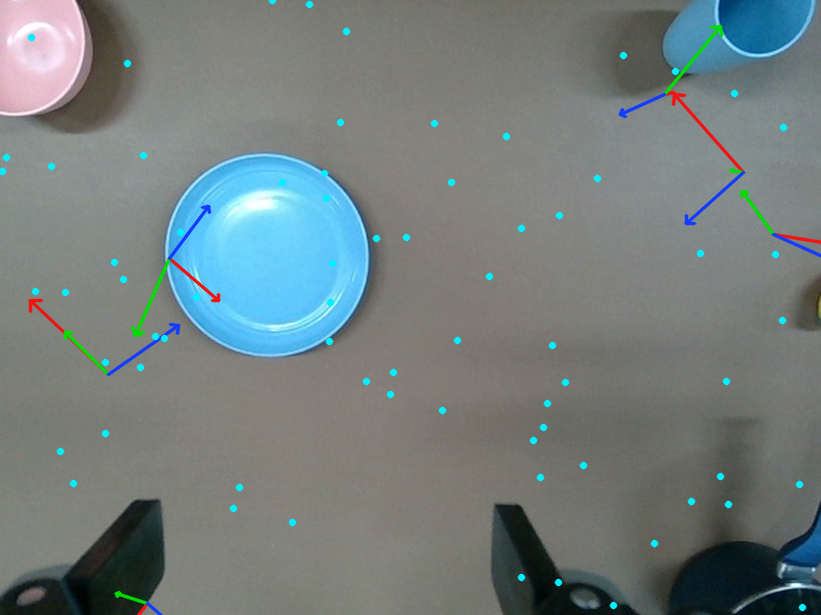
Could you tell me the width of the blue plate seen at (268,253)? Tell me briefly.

Close to 20 cm.

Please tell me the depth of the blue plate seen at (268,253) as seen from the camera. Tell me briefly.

Somewhere near 56 cm.

